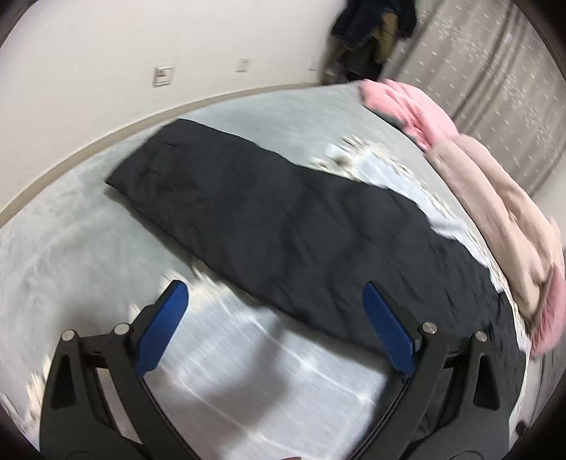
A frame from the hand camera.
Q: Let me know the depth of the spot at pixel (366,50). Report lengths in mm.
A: 1179 millimetres.
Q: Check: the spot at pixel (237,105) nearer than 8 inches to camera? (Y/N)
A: N.
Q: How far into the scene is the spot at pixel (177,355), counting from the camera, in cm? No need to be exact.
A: 12 centimetres.
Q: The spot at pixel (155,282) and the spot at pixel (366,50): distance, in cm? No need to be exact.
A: 194 centimetres.
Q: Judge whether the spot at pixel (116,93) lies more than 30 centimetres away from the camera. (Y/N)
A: Y.
